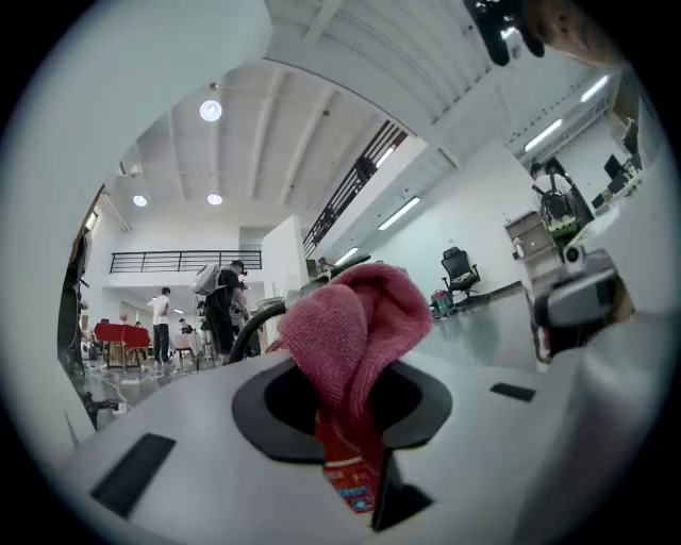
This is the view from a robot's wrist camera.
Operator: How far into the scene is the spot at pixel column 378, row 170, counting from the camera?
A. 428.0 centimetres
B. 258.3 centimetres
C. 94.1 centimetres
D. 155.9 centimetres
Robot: B. 258.3 centimetres
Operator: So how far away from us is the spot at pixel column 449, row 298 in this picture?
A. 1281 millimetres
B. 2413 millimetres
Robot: B. 2413 millimetres
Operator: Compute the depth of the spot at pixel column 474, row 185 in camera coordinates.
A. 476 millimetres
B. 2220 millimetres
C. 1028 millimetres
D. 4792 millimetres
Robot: B. 2220 millimetres
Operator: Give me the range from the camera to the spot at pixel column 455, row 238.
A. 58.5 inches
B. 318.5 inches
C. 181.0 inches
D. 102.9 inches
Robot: D. 102.9 inches
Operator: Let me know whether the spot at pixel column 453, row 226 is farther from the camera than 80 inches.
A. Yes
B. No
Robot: A. Yes
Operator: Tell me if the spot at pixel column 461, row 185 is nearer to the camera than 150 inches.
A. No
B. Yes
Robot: B. Yes
